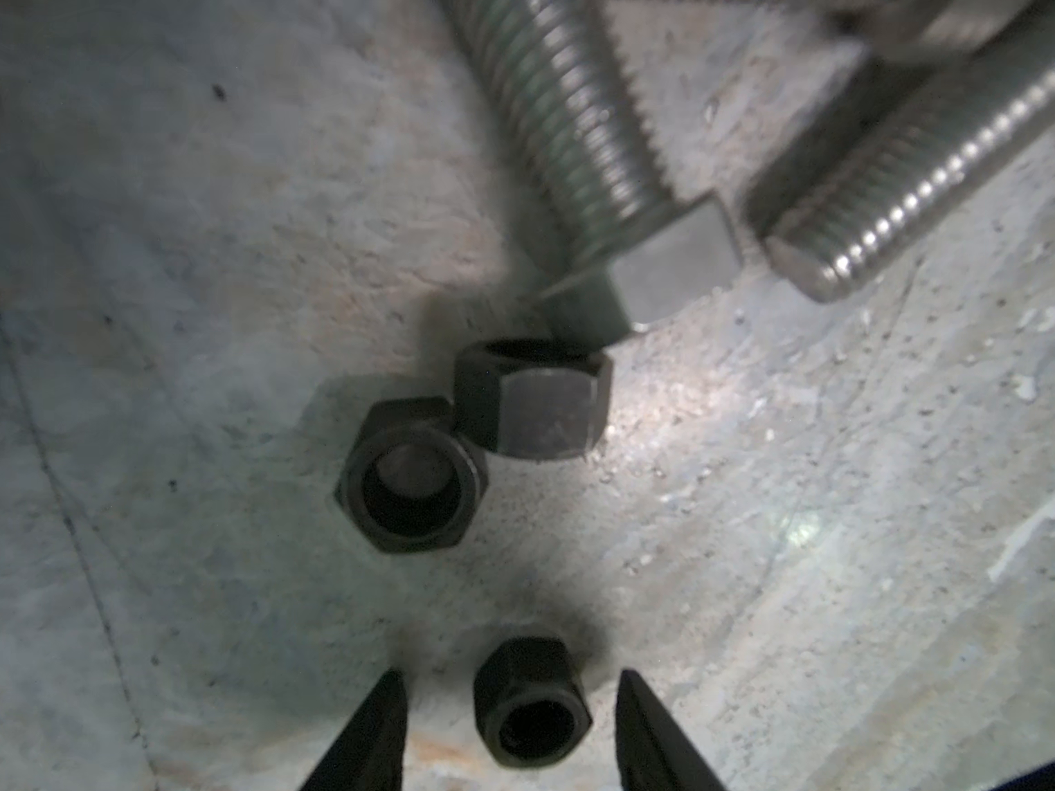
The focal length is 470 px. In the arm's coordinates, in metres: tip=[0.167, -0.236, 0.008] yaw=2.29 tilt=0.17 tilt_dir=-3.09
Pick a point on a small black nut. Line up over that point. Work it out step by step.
Small black nut: at (531, 713)
Spot straight below the gripper: (505, 695)
Error right in the image ≈ 0.004 m
Error up in the image ≈ -0.001 m
Image right, in the arm's axes = (cos(yaw), sin(yaw)) = (cos(2.29), sin(2.29)) = (-0.659, 0.752)
Image up, in the arm's axes = (-sin(yaw), cos(yaw)) = (-0.752, -0.659)
Move = error right × image right + error up × image up = 0.004 × (-0.659, 0.752) + (-0.001) × (-0.752, -0.659) = (-0.002, 0.004) m
New position = tip + move = (0.167, -0.236) + (-0.002, 0.004) = (0.165, -0.232) m
Length of the move = √((-0.002)² + 0.004²) = 0.004 m
Already lined up (within 0.02 m)? 0.004 < 0.02, so yes
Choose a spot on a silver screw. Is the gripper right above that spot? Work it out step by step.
Silver screw: at (993, 102)
Spot straight below the gripper: (505, 695)
Error right in the image ≈ 0.058 m
Error up in the image ≈ 0.095 m
Image right, in the arm's axes = (cos(yaw), sin(yaw)) = (cos(2.29), sin(2.29)) = (-0.659, 0.752)
Image up, in the arm's axes = (-sin(yaw), cos(yaw)) = (-0.752, -0.659)
Move = error right × image right + error up × image up = 0.058 × (-0.659, 0.752) + 0.095 × (-0.752, -0.659) = (-0.110, -0.019) m
New position = tip + move = (0.167, -0.236) + (-0.110, -0.019) = (0.057, -0.255) m
Length of the move = √((-0.110)² + (-0.019)²) = 0.112 m
Lined up (within 0.02 m)? 0.112 ≥ 0.02, so no
